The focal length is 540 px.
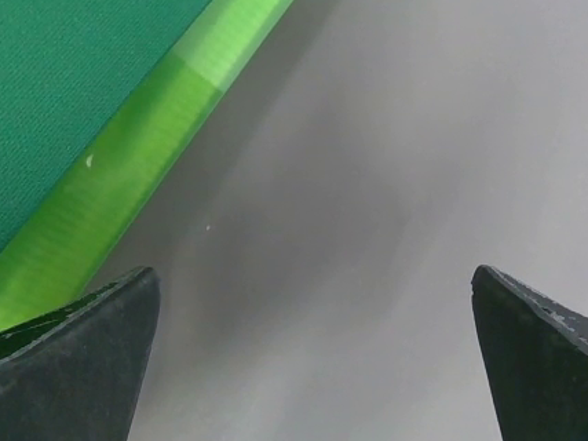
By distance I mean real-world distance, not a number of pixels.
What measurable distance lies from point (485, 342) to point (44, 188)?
117mm

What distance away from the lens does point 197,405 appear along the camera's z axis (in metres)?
0.168

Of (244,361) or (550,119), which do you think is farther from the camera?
(550,119)

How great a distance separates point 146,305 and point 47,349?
48 mm

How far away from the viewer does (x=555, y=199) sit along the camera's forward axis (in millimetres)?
200

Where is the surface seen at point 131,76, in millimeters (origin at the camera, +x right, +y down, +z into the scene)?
(-41, -37, 139)

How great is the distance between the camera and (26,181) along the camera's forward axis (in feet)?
0.437

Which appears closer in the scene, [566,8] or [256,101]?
[256,101]

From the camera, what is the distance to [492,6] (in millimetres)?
179

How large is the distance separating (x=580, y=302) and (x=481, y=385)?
0.179 feet

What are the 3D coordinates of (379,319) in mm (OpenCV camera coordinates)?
(29, 34, 184)

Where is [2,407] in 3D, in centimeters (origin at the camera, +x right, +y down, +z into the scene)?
(-4.2, 2.7, 8.0)

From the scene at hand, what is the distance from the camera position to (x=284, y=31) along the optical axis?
6.28 inches

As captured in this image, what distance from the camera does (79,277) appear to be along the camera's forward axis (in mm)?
143

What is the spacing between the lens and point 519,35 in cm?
18.5

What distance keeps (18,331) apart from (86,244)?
4.3 cm

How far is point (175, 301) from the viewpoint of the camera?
0.162m

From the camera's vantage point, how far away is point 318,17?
0.531 ft

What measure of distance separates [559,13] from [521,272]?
9.7 cm

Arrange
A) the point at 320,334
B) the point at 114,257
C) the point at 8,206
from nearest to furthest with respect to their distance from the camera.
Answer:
the point at 8,206 < the point at 114,257 < the point at 320,334

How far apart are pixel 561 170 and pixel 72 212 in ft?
0.556

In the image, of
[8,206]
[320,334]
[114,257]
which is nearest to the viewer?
[8,206]
